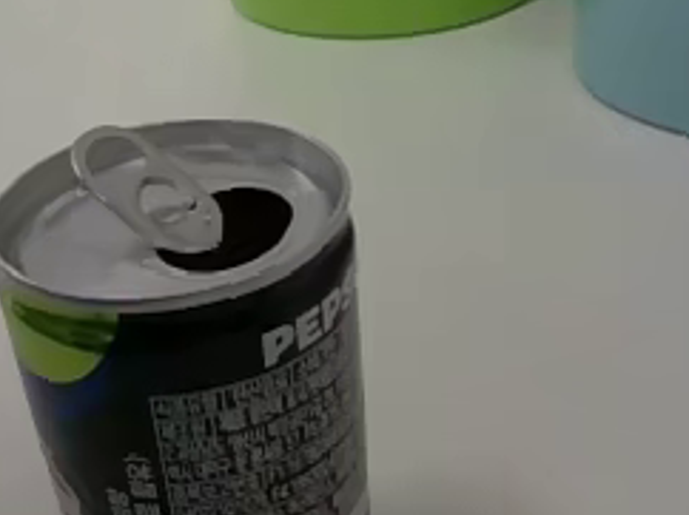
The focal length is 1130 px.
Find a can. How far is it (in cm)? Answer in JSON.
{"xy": [189, 351], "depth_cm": 14.4}
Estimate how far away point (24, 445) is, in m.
0.280
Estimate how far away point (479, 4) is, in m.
0.488
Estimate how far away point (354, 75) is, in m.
0.457
